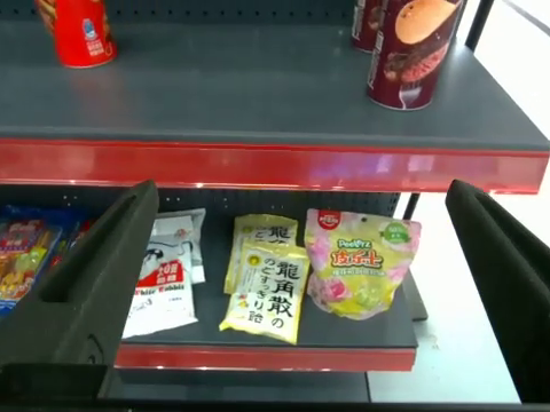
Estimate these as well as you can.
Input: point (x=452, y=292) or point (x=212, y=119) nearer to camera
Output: Point (x=212, y=119).
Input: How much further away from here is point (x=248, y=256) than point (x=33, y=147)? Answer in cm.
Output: Approx. 41.3 centimeters.
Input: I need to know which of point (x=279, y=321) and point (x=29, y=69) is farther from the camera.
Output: Point (x=279, y=321).
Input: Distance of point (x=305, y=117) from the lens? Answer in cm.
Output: Approx. 34.0 centimeters.
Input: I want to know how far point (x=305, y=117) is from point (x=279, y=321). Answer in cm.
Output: Approx. 40.1 centimeters.
